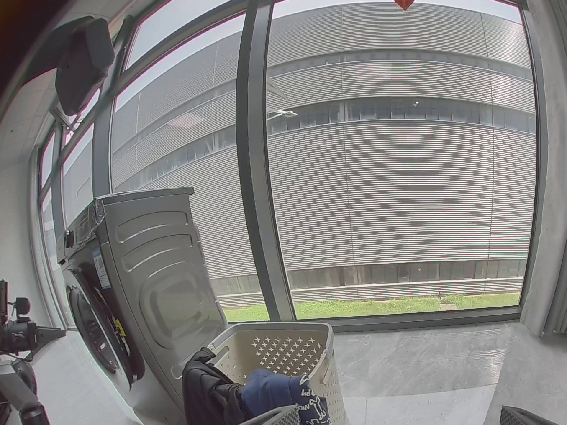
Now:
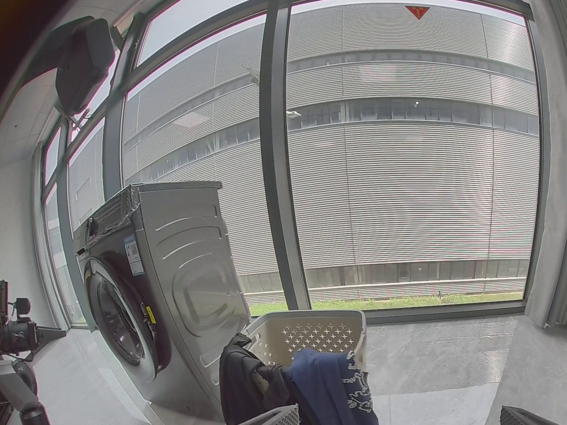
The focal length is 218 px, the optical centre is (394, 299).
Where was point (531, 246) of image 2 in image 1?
[528, 248]
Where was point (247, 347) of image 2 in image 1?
[211, 362]
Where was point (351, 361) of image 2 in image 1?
[304, 387]
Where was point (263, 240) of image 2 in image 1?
[244, 244]
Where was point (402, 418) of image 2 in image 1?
out of view
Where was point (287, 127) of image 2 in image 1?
[266, 127]
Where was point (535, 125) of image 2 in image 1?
[534, 122]
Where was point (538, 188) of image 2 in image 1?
[535, 186]
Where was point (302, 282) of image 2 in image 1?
[285, 287]
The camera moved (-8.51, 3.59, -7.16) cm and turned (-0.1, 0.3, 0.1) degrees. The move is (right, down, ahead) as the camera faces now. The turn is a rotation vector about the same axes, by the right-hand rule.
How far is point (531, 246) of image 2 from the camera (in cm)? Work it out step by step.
Same point in image 1: (528, 248)
Lens distortion: too large to triangulate
Depth ≈ 124.6 cm
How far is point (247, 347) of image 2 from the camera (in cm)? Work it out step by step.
Same point in image 1: (211, 362)
Lens distortion: too large to triangulate
Depth ≈ 57.6 cm
